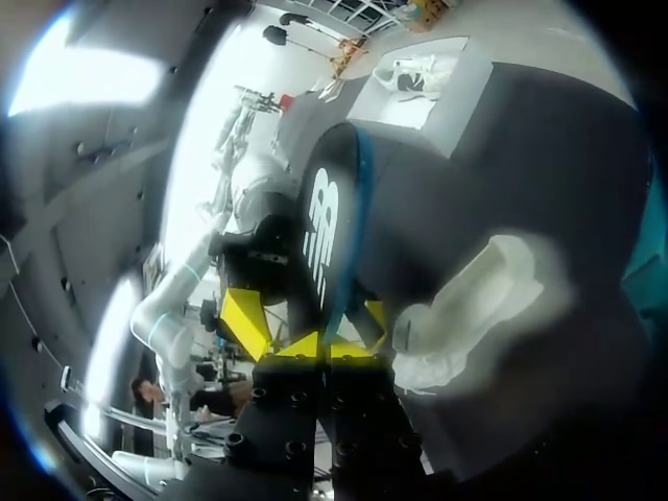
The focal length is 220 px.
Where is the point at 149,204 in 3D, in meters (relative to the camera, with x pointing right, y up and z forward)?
(-3.952, 1.087, 3.640)

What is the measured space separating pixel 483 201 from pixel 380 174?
1.046ft

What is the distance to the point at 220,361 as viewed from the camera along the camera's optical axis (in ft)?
11.639

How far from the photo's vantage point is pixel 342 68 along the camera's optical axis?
346.6 centimetres

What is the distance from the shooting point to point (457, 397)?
24.4cm

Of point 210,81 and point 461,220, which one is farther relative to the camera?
point 210,81

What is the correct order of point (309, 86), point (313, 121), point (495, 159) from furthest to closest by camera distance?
point (309, 86) → point (313, 121) → point (495, 159)

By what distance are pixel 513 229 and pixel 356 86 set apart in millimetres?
1011

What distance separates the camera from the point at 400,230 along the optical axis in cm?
45.8

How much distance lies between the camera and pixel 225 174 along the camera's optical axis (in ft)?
4.751

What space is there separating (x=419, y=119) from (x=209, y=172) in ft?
14.695

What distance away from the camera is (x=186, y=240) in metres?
4.391

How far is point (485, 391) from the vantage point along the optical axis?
0.682 ft

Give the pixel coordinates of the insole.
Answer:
(334,209)

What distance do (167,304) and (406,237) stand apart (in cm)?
64.3

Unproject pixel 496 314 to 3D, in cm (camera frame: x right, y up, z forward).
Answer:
(20.0, -7.3, 19.7)

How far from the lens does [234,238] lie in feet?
0.535

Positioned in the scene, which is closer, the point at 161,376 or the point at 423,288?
the point at 423,288
